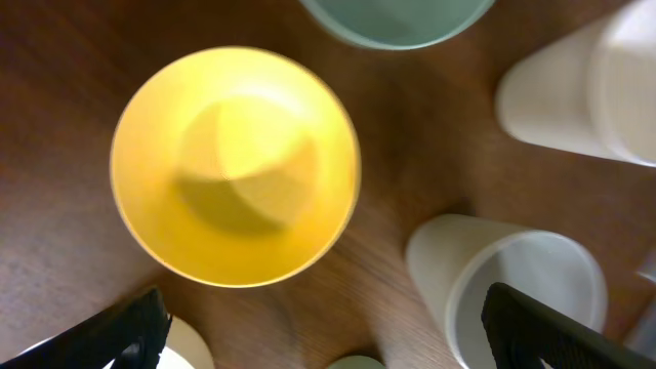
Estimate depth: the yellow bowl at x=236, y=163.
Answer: I'd say 0.210m.
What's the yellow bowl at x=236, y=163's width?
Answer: About 0.120m, judging by the image.
